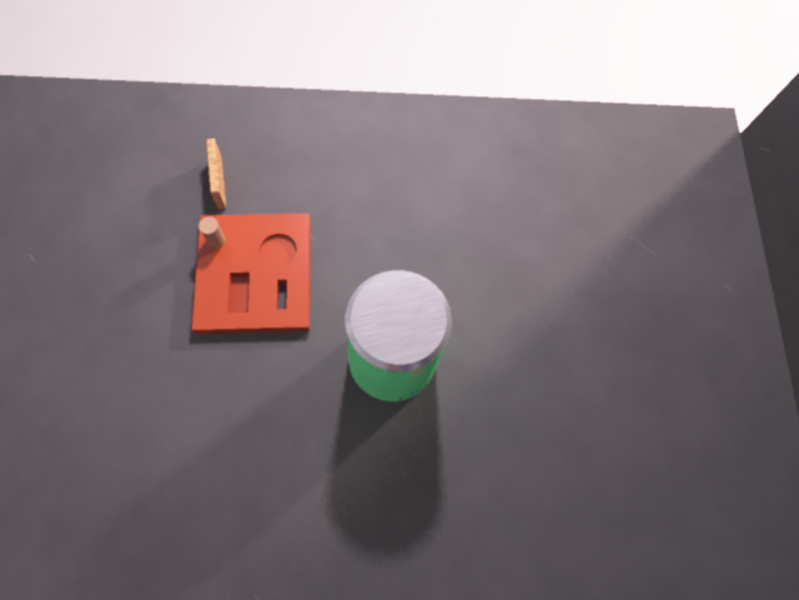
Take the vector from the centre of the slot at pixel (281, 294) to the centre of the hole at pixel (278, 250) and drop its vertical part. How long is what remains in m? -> 0.043
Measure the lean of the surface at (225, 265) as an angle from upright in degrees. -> 89
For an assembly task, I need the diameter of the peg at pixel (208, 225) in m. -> 0.016
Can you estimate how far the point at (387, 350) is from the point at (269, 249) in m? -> 0.190
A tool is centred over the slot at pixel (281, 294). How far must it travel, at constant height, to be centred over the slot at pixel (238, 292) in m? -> 0.037
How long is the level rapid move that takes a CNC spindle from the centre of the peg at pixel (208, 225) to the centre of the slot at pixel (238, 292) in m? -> 0.055
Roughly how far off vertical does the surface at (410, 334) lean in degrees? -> 90
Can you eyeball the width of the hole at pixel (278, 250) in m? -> 0.033
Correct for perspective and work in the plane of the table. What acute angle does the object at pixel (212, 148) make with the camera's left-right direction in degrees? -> 80
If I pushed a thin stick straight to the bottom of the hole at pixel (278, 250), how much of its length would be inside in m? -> 0.005
